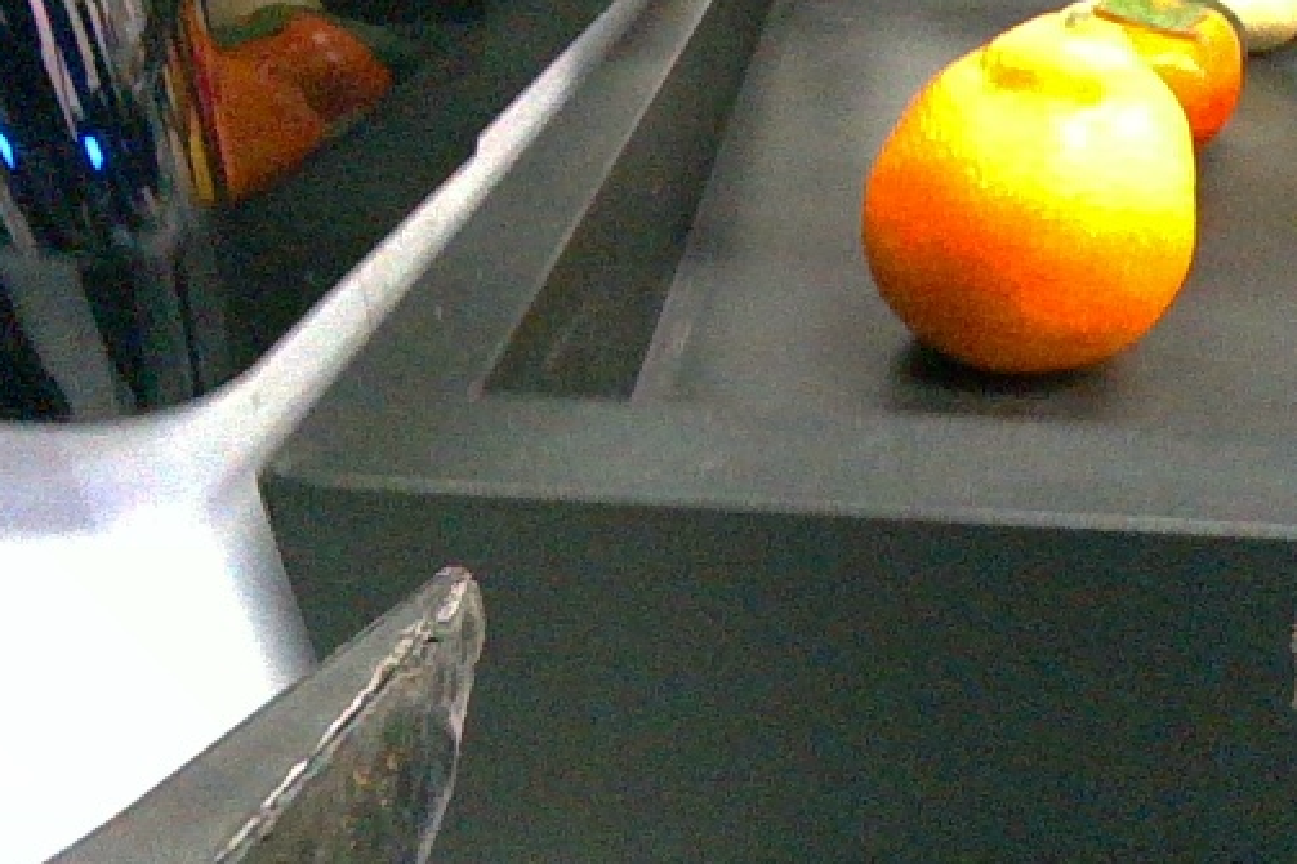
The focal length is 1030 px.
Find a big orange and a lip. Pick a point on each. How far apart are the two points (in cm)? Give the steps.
Big orange: at (1030, 205), depth ≈ 24.3 cm
Lip: at (952, 473), depth ≈ 16.2 cm
Gap in the image plane ≈ 6.5 cm
Depth gap = 24.3 − 16.2 = 8.1 cm
Straight-line distance = √(gap in the image plane² + depth gap²) = √(6.5² + 8.1²) = 10.4 cm
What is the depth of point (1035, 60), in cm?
24.8
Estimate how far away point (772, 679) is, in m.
0.170
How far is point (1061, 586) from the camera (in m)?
0.159
